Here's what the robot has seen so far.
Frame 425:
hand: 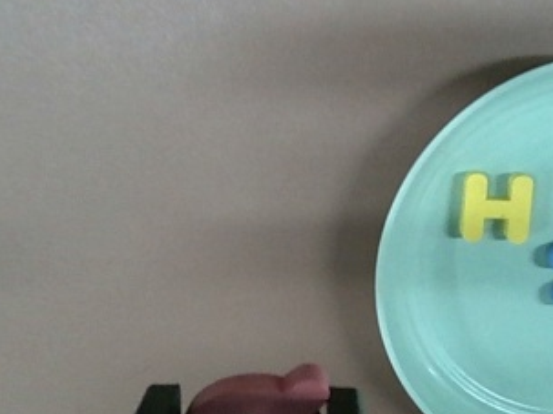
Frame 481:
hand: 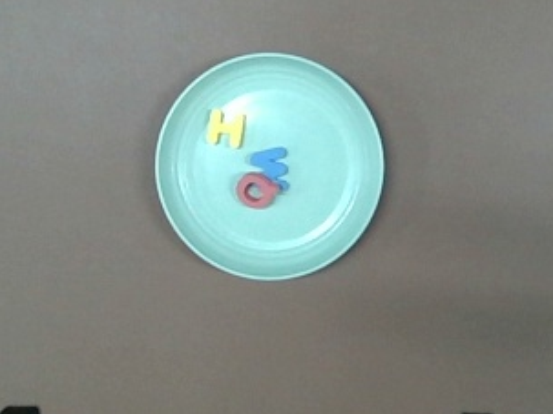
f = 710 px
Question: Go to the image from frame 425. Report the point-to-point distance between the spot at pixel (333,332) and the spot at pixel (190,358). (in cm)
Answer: 7.2 cm

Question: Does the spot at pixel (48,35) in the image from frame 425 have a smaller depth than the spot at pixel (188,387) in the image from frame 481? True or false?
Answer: True

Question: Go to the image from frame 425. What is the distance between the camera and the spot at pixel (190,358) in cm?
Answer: 35.4 cm

